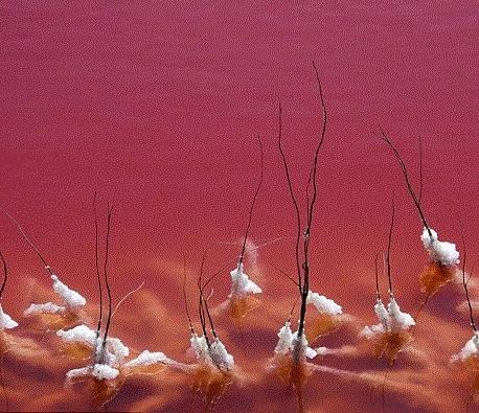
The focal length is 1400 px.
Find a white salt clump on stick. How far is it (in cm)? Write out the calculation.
Location: (66, 297)
Edges: (23, 313), (80, 294)
Apparent span = sqrt((80 - 23)^2 + (313 - 294)^2) = 60 px
Actual span: about 10.1 cm
Distance from the camera = focal length * actual span / apparent span = 1400 * 10.1 / 60 = 235.7 cm
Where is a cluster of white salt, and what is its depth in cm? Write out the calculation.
Location: (106, 354)
Edges: (56, 334), (166, 361)
Apparent span = sqrt((166 - 56)^2 + (361 - 334)^2) = 113 px
Actual span: about 18.4 cm
Distance from the camera = focal length * actual span / apparent span = 1400 * 18.4 / 113 = 228.0 cm
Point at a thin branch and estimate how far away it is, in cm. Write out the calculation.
Location: (293, 199)
Edges: (280, 102), (301, 293)
Apparent span = sqrt((301 - 280)^2 + (293 - 102)^2) = 192 px
Actual span: about 35.0 cm
Distance from the camera = focal length * actual span / apparent span = 1400 * 35.0 / 192 = 255.2 cm
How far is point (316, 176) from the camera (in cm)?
262.2
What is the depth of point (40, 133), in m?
2.70
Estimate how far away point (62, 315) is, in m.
2.38
